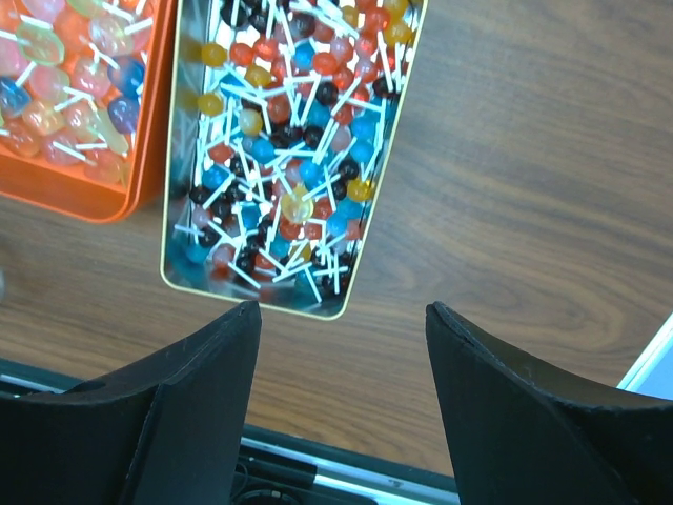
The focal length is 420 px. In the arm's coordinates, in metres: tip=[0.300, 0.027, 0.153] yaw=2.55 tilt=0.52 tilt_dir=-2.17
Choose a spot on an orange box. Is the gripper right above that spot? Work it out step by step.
Orange box: at (34, 181)
Where the gripper would land: (342, 218)
Gap right in the picture ≈ -0.184 m
Gap up in the picture ≈ 0.027 m
Picture right, in the arm's axes = (cos(yaw), sin(yaw)) = (cos(2.55), sin(2.55)) = (-0.830, 0.558)
Picture up, in the arm's axes = (-sin(yaw), cos(yaw)) = (-0.558, -0.830)
Move = gap right · picture right + gap up · picture up = -0.184 · (-0.830, 0.558) + 0.027 · (-0.558, -0.830) = (0.138, -0.125) m
Target = tip + move = (0.300, 0.027) + (0.138, -0.125) = (0.438, -0.098) m
Length of the move = √(0.138² + (-0.125)²) = 0.186 m
Lined up (within 0.02 m)? 0.186 ≥ 0.02, so no
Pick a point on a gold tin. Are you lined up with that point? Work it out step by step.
Gold tin: at (195, 268)
Where the gripper would land: (342, 218)
Gap right in the picture ≈ -0.101 m
Gap up in the picture ≈ -0.036 m
Picture right, in the arm's axes = (cos(yaw), sin(yaw)) = (cos(2.55), sin(2.55)) = (-0.830, 0.558)
Picture up, in the arm's axes = (-sin(yaw), cos(yaw)) = (-0.558, -0.830)
Move = gap right · picture right + gap up · picture up = -0.101 · (-0.830, 0.558) + (-0.036) · (-0.558, -0.830) = (0.104, -0.026) m
Target = tip + move = (0.300, 0.027) + (0.104, -0.026) = (0.404, 0.001) m
Length of the move = √(0.104² + (-0.026)²) = 0.107 m
Lined up (within 0.02 m)? 0.107 ≥ 0.02, so no
